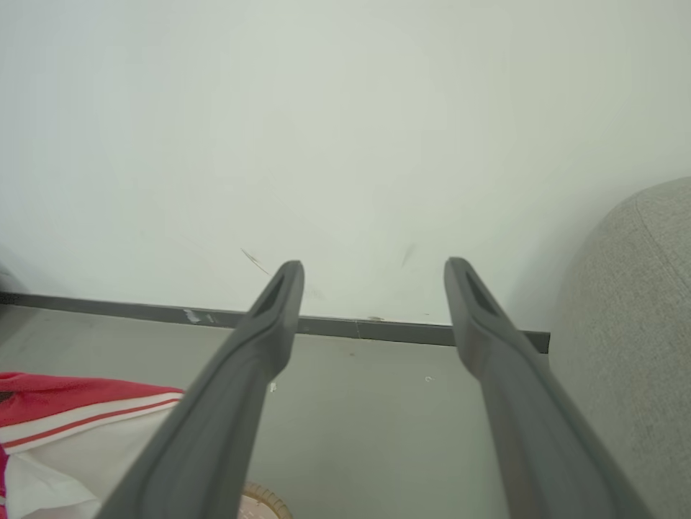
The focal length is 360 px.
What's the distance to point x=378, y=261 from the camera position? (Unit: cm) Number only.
50.4
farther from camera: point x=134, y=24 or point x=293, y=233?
point x=293, y=233
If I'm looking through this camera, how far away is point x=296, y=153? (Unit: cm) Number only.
42.6
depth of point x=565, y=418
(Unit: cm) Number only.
5.8
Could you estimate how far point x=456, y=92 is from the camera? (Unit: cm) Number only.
33.3
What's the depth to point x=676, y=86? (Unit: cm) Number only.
27.6
